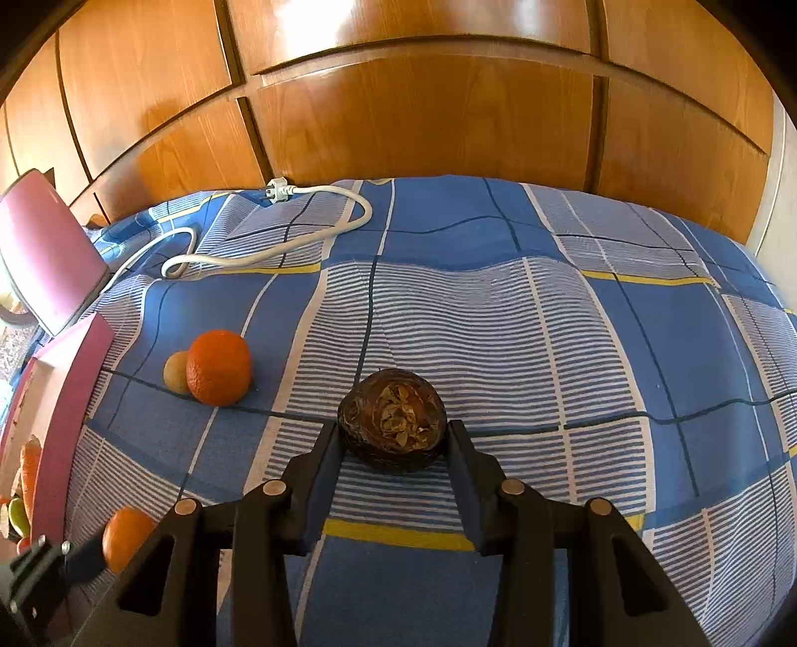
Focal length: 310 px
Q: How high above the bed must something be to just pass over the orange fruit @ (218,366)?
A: Roughly 0.029 metres
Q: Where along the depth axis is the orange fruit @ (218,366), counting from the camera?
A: Roughly 0.125 metres
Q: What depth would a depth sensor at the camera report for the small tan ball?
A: Roughly 0.138 metres
